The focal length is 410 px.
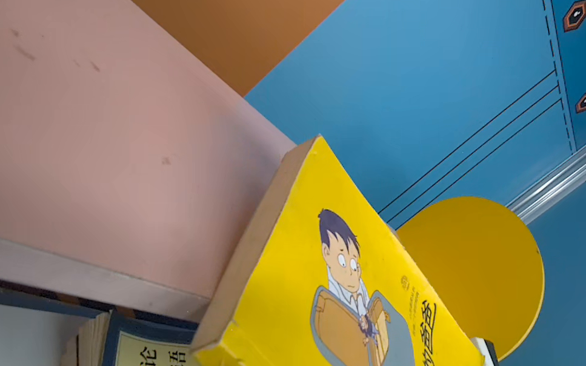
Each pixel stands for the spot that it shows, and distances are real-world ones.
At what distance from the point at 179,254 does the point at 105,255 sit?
0.092ft

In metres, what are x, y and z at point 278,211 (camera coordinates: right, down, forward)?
(-0.005, 0.012, 0.178)

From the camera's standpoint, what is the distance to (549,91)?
2.080 feet

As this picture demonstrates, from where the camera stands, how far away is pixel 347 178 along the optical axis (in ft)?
0.766

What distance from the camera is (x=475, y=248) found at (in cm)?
45.2

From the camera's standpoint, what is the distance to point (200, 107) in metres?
0.261

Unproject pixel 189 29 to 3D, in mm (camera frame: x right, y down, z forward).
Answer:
(-95, -139, 458)

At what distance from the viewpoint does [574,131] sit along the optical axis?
720 millimetres

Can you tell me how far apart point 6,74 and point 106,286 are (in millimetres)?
71

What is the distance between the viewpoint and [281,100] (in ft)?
1.741

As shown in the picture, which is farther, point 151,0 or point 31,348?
point 151,0

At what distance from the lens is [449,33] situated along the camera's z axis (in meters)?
0.524

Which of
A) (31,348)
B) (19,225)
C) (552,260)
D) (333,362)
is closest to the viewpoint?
(19,225)

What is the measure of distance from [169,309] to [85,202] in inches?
1.58

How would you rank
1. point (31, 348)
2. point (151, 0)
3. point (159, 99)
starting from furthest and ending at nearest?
point (151, 0)
point (31, 348)
point (159, 99)

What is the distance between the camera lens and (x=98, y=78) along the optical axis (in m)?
0.194

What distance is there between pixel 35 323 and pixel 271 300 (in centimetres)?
30.9

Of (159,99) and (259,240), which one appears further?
(159,99)

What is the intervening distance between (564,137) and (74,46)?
2.667ft

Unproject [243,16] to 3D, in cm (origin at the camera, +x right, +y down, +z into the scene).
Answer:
(-4.3, -15.7, 46.1)

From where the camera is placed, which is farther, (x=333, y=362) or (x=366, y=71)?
(x=366, y=71)

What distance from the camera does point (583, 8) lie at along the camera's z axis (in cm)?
54.4

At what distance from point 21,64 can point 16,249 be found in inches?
2.82
